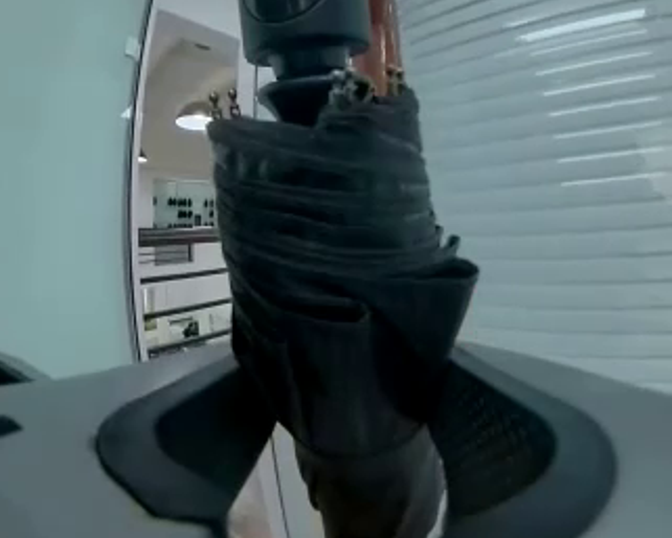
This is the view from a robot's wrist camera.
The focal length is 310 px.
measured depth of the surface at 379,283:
75 millimeters.
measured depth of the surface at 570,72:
197 millimeters.
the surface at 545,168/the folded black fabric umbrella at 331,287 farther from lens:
The surface at 545,168.
